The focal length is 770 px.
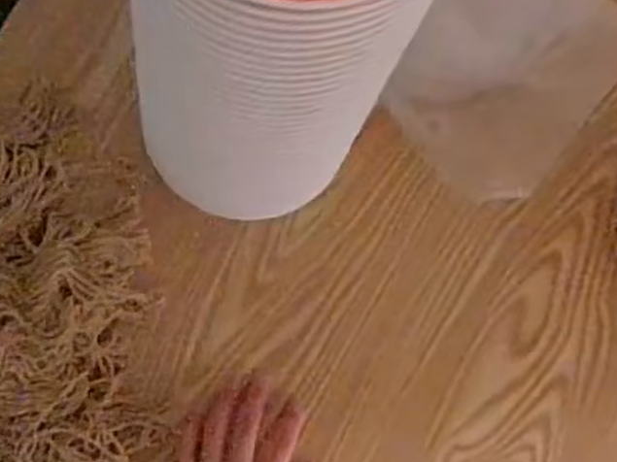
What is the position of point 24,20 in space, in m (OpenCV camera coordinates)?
(-0.221, -0.164, 0.591)

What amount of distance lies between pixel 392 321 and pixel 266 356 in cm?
9.9

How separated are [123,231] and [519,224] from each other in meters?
0.296

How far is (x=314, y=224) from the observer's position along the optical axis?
0.603m

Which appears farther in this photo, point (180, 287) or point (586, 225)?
point (586, 225)

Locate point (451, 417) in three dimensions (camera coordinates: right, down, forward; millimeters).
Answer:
(102, 138, 581)

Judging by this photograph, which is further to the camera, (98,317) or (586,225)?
(586,225)

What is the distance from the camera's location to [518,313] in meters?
0.610

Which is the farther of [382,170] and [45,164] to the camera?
[382,170]

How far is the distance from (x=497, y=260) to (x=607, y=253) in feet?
0.272

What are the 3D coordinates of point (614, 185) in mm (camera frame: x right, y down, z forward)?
(223, -30, 644)

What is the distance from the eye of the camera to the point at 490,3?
0.623 metres

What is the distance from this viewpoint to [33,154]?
563 millimetres

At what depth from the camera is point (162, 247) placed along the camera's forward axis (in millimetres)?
571

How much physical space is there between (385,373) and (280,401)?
0.083 m

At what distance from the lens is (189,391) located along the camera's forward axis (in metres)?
0.544

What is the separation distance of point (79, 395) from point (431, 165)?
0.318 m

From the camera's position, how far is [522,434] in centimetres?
58.8

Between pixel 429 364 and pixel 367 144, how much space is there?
173 millimetres

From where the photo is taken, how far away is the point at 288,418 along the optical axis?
55.0 centimetres

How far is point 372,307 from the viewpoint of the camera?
0.598m
